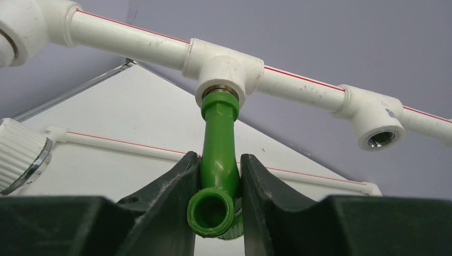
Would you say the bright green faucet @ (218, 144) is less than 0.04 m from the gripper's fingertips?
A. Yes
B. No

A

